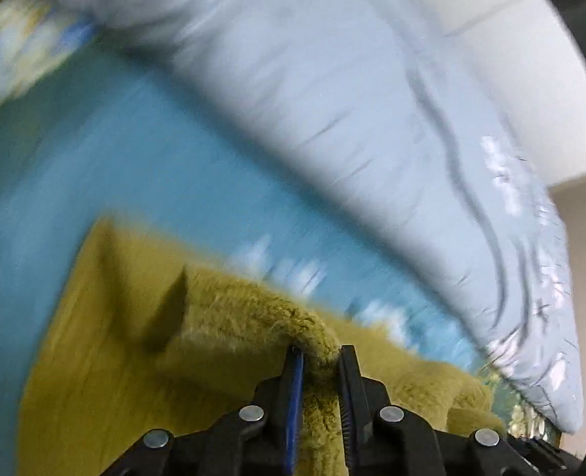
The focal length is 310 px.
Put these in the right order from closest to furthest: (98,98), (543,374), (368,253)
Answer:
(98,98), (368,253), (543,374)

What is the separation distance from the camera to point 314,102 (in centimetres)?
32.2

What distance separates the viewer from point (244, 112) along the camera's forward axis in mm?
298

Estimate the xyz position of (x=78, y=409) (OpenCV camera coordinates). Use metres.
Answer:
(-0.150, 0.112, 0.154)

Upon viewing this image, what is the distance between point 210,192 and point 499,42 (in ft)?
5.222

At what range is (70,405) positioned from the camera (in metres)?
0.151

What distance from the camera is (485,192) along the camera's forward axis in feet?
1.932

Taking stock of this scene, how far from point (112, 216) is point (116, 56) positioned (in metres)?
0.187

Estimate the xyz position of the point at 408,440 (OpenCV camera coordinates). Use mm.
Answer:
(25, 45, 56)

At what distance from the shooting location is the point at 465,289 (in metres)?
0.423

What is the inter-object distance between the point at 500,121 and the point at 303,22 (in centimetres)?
108.3

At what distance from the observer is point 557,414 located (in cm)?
59.4

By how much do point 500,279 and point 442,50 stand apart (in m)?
0.847

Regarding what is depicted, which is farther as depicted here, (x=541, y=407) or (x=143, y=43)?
(x=541, y=407)

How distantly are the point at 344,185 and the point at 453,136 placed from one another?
409 mm

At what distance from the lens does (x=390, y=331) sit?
348 mm

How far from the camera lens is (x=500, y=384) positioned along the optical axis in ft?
1.568

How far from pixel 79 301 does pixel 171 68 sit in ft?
0.769

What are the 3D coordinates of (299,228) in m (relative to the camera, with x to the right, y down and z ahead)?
(0.007, -0.010, 0.320)

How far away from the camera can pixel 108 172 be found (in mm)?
226

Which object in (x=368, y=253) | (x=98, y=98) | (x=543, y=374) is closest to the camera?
(x=98, y=98)

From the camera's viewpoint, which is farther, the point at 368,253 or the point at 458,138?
the point at 458,138

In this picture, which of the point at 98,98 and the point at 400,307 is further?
the point at 400,307
